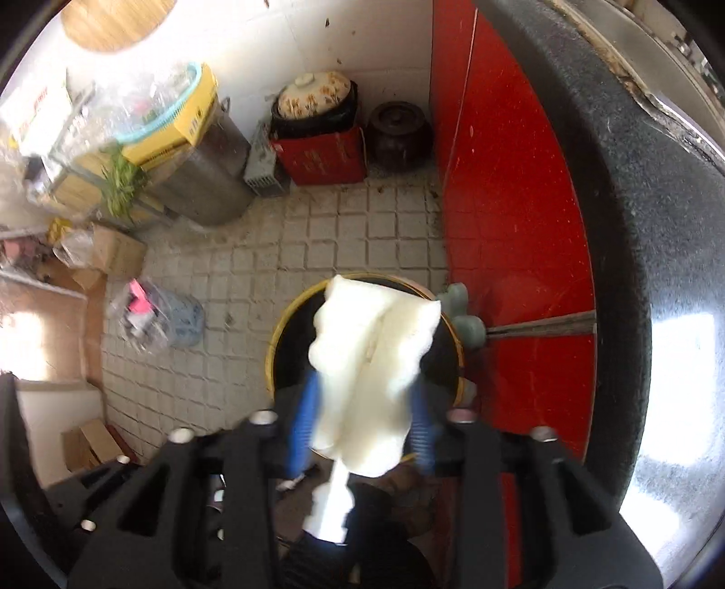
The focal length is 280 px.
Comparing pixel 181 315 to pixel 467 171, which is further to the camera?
pixel 181 315

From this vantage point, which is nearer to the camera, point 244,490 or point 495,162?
point 244,490

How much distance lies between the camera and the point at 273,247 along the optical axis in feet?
3.14

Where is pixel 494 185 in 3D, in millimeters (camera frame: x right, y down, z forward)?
(165, -145, 311)

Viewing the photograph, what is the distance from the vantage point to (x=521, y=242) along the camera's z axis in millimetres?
242

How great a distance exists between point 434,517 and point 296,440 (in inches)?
37.76

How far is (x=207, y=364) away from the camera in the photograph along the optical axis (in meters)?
0.93

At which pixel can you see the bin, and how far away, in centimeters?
(283, 330), 36.9 centimeters

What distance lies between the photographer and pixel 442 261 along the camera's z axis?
0.86 metres

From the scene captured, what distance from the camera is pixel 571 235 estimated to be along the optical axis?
0.490 feet

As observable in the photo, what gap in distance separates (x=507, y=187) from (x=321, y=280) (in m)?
0.71

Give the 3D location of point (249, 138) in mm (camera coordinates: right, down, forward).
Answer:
(-462, -637, 914)

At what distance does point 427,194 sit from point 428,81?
1.345 ft

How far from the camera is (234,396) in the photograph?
891mm

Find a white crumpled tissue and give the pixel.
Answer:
(366, 353)

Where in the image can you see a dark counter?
(635,204)

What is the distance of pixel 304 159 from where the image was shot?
80.0cm

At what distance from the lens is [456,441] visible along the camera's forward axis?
71 mm

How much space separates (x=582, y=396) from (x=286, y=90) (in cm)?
95.1

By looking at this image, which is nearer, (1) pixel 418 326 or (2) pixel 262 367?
(1) pixel 418 326
